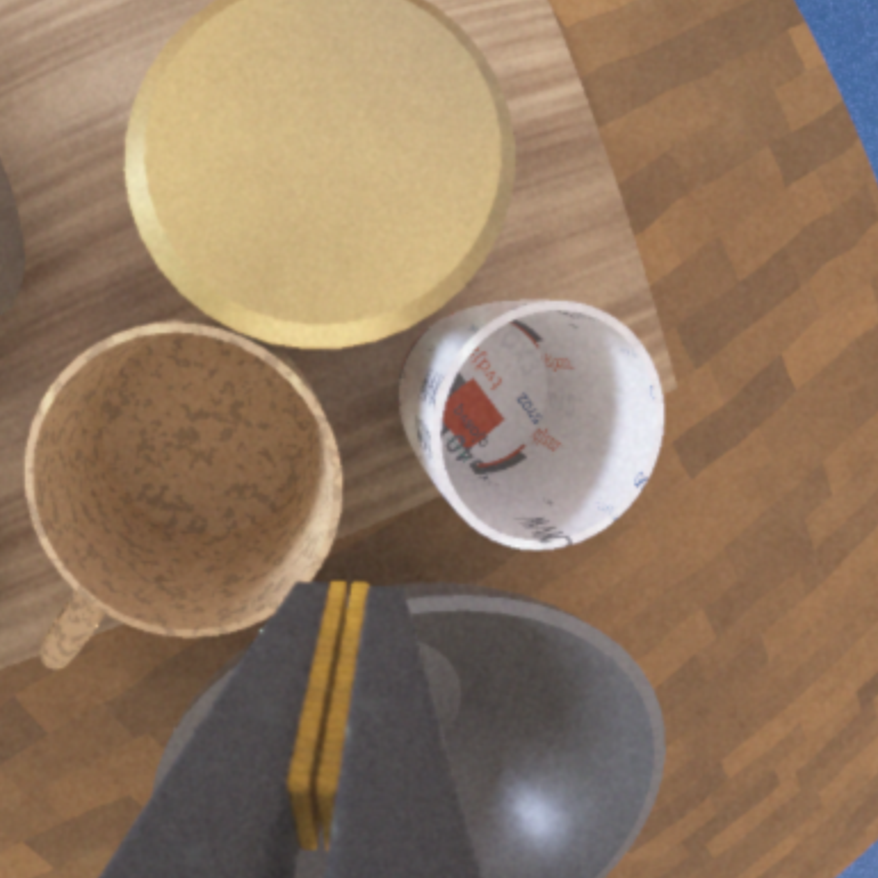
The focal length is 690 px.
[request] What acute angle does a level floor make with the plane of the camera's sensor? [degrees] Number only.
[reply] 18
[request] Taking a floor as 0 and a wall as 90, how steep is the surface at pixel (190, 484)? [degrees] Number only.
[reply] 0
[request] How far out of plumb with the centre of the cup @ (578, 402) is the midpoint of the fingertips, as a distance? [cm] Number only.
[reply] 6.2
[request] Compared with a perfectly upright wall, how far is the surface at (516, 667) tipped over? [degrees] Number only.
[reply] 41
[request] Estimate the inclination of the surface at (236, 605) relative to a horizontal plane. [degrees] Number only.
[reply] 90
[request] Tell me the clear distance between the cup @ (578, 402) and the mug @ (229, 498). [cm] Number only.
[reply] 2.3
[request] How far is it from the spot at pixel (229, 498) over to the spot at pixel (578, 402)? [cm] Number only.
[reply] 12.3
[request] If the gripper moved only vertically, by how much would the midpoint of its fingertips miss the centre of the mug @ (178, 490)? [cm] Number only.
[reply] 3.3
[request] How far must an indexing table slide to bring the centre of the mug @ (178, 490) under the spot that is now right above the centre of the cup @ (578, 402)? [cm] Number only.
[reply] 9.5
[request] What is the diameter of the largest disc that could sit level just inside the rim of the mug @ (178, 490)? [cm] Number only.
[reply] 7.5
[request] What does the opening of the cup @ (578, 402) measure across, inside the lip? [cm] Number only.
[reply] 6.1
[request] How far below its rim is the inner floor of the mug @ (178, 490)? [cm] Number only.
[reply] 6.8
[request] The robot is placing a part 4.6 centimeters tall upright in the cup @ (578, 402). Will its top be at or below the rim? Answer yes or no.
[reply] Yes
